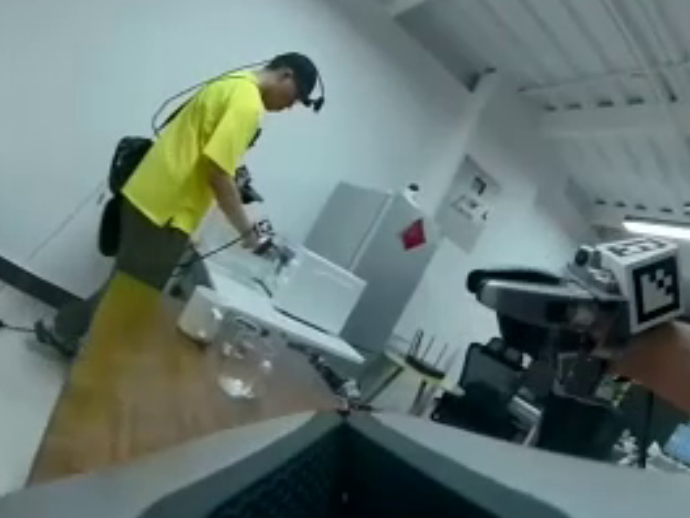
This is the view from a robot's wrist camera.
- Please report the distance between the lens and the yellow shirt.
- 1.40 m
- How long is the yellow shirt please?
- 0.65 m
